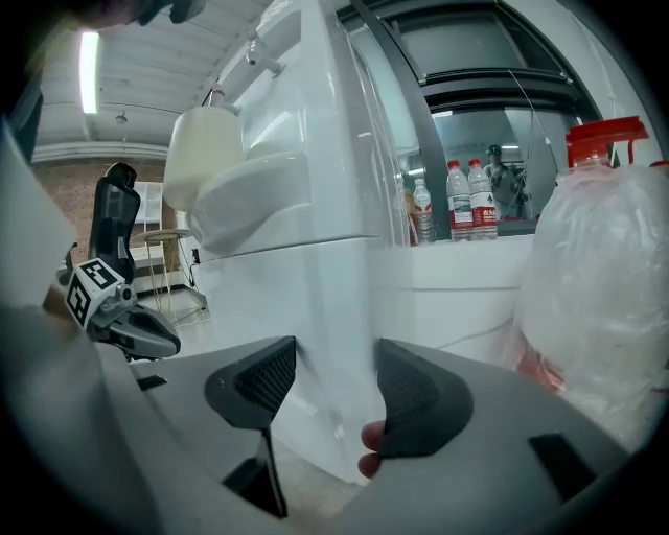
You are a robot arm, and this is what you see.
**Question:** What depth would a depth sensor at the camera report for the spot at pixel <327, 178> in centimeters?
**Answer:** 8.1 centimeters

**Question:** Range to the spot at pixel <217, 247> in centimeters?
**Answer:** 14.7 centimeters

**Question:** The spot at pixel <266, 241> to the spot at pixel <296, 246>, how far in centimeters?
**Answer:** 3.2 centimeters

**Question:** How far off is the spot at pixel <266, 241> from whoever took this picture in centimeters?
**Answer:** 11.1 centimeters

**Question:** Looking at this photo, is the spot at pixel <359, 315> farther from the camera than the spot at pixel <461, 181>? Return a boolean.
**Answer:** False

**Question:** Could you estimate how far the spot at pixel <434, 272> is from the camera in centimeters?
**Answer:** 30.2 centimeters

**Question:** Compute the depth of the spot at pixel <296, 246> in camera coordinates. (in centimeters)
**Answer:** 9.5 centimeters

